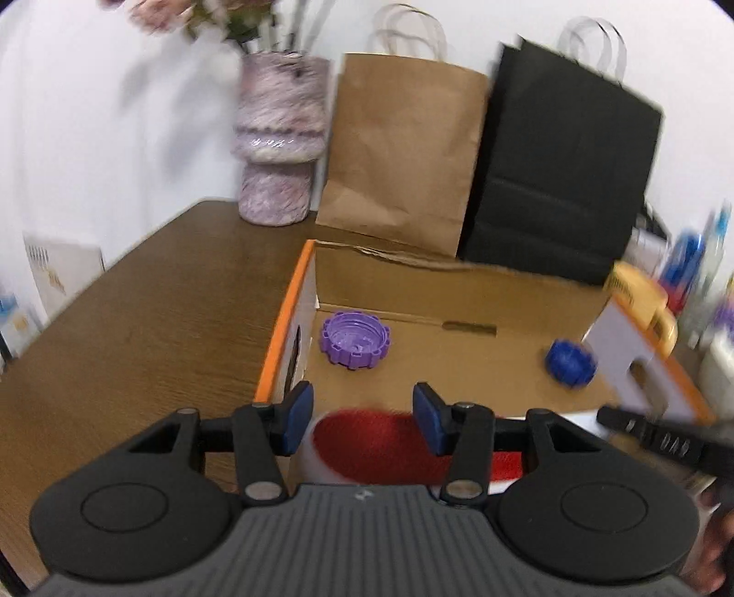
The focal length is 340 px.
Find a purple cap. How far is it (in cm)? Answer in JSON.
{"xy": [354, 340], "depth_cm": 25.6}
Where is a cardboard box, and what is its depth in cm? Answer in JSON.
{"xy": [285, 322], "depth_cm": 18.4}
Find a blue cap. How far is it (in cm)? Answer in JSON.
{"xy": [570, 363], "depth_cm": 27.0}
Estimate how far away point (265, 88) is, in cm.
33.7
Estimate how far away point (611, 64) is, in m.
0.335
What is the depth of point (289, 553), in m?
0.043
